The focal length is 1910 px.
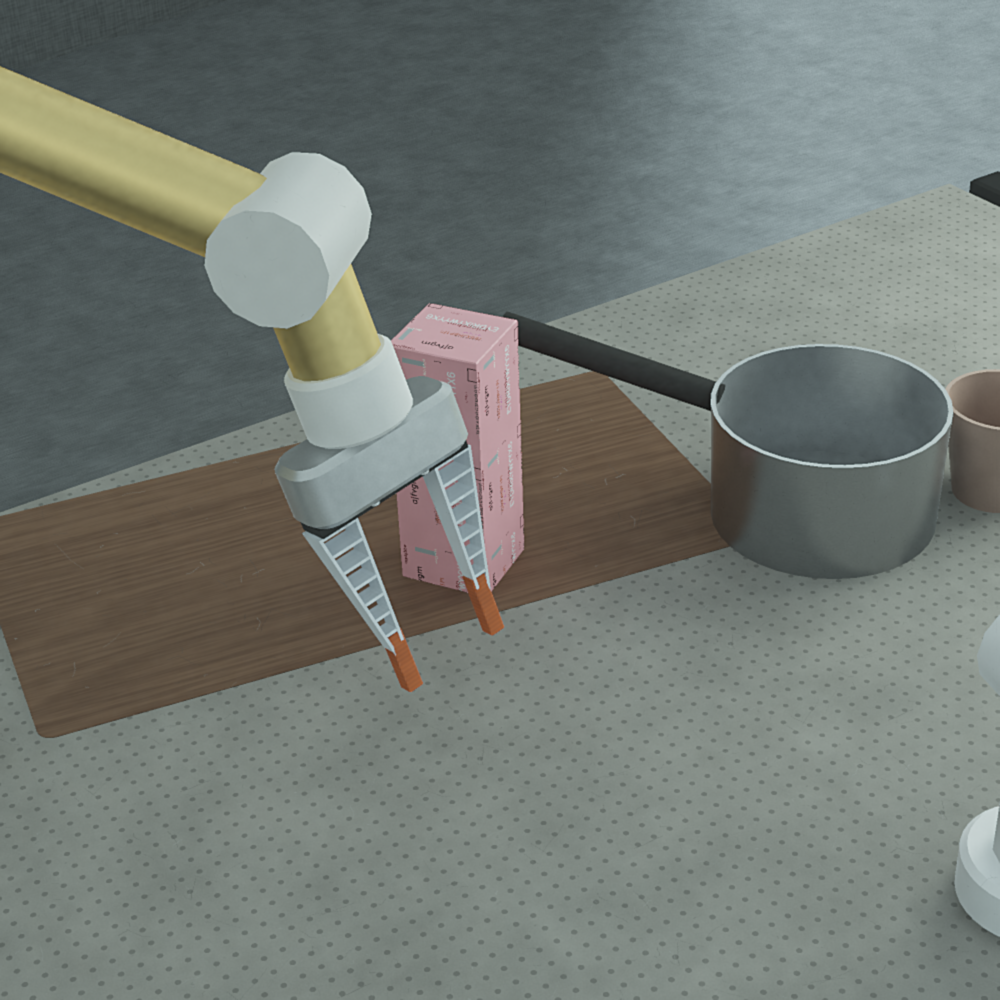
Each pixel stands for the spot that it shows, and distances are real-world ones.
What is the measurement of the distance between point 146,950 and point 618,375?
1.817 ft

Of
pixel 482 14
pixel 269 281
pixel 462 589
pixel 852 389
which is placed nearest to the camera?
pixel 269 281

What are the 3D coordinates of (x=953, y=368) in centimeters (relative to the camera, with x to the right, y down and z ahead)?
(37.5, -10.9, 158.3)

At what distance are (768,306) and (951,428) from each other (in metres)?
0.329

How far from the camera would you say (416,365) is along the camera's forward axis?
125.6 centimetres

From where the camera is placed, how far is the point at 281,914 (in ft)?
3.595

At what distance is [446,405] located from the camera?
1038 millimetres

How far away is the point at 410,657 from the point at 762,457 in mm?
344

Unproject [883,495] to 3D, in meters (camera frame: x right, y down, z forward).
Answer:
(0.262, -0.003, 1.308)

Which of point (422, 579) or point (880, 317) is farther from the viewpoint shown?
point (880, 317)

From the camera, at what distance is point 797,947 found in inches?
41.83

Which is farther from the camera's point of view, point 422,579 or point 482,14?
point 482,14

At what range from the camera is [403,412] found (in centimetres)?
101.5

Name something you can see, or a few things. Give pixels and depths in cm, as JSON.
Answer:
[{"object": "box", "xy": [493, 438], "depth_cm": 128.7}]

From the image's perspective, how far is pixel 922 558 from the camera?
4.471 ft

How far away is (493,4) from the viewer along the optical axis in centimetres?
415.1

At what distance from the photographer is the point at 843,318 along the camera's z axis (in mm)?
1660

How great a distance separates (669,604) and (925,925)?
32.7 centimetres
